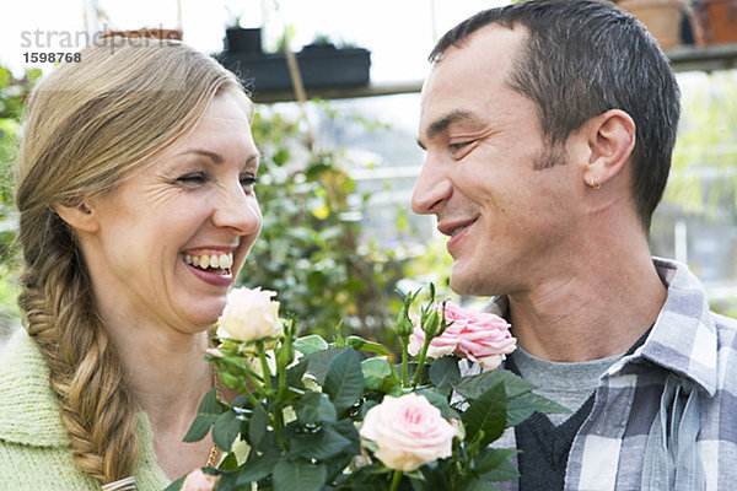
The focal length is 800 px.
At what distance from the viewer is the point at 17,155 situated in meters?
1.56

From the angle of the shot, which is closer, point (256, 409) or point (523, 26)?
point (256, 409)

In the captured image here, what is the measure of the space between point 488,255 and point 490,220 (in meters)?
0.06

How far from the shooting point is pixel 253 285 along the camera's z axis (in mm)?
2732

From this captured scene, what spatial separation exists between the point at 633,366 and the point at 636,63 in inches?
22.7

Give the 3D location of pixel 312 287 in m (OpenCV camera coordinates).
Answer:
(-0.19, 0.15, 2.75)

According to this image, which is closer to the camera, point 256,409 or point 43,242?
point 256,409

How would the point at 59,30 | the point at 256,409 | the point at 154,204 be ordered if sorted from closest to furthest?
1. the point at 256,409
2. the point at 154,204
3. the point at 59,30

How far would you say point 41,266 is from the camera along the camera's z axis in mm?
1475

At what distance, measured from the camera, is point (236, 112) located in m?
1.43

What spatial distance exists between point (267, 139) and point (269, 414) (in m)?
2.26

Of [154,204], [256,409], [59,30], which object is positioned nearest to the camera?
[256,409]

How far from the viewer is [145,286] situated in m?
1.36

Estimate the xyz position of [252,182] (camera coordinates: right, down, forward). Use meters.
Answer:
(-0.22, -0.12, 1.50)

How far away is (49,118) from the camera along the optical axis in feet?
4.58

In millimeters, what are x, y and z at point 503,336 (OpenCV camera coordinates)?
(186, 127, 1107)

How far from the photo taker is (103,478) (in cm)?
126

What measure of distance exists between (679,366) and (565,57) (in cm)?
60

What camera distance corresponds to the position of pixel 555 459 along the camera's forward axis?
129 centimetres

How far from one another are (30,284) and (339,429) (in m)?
0.83

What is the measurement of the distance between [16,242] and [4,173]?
0.86 ft

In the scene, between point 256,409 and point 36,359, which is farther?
point 36,359

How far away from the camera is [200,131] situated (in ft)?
4.46
